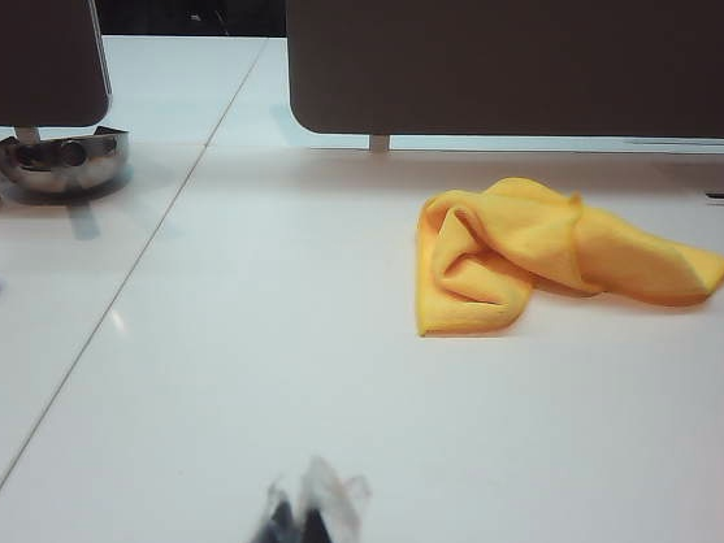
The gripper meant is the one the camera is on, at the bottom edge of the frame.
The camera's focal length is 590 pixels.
Fingertips: closer than 6 inches to the yellow cloth at column 488, row 244? Answer: no
